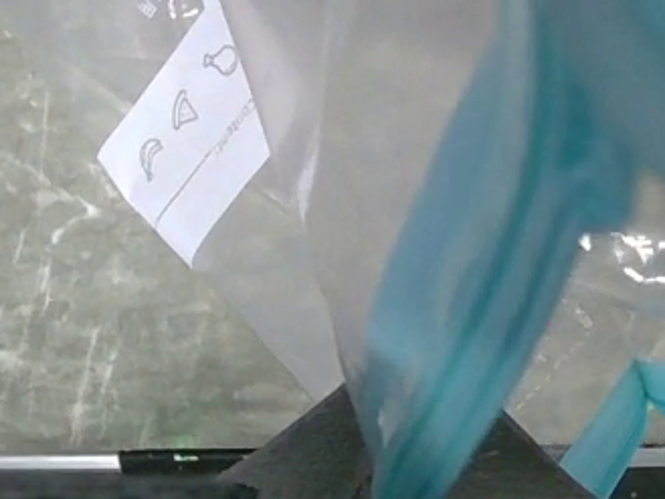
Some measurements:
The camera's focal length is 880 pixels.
What's the camera depth reading for the spot at pixel <522, 473>?
[a] 8 cm
[b] 11 cm
Answer: [a]
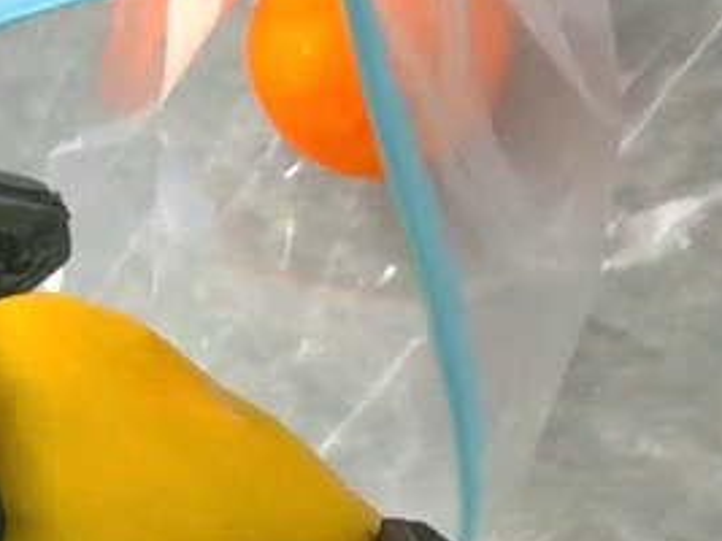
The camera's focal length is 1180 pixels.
What's the camera depth reading for the spot at pixel <260, 215>?
[a] 44 cm
[b] 22 cm
Answer: [a]
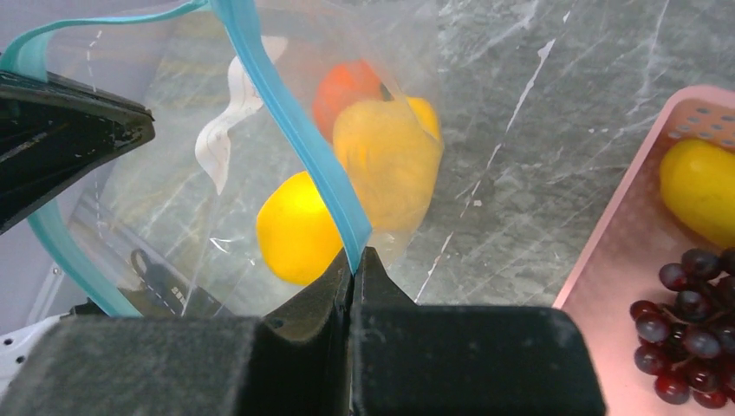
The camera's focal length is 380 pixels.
What's the camera depth reading for the spot at pixel <681, 219>?
[a] 14 cm
[b] 30 cm
Answer: [b]
